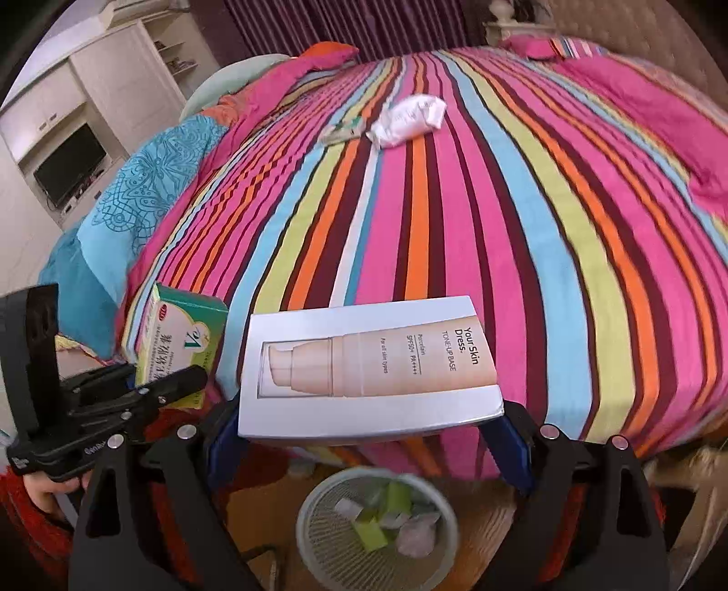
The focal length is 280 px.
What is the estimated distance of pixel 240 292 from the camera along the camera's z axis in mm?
260

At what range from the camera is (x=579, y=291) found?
0.152 meters

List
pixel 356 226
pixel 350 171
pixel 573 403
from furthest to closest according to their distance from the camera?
pixel 350 171, pixel 356 226, pixel 573 403

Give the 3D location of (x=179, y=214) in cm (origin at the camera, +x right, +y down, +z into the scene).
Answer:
(-40.6, -18.3, 47.8)

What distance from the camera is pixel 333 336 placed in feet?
0.316

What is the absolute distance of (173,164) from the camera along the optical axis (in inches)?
18.73

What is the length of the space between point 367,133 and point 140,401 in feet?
1.431

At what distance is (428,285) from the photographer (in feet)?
0.639

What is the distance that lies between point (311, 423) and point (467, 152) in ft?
1.043

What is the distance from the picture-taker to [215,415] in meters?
0.079

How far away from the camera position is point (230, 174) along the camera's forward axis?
20.03 inches

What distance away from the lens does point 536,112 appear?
0.310 m

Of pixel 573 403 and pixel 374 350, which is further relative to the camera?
pixel 573 403

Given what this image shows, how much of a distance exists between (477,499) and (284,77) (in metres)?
1.301

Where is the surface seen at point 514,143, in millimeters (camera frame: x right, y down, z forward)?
(178, -190, 267)

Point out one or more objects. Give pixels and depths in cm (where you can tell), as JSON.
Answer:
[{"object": "teal blanket", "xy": [145, 191], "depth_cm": 41.1}, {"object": "TV", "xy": [68, 168]}]

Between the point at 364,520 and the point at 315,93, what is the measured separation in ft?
4.099

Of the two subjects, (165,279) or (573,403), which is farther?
(165,279)
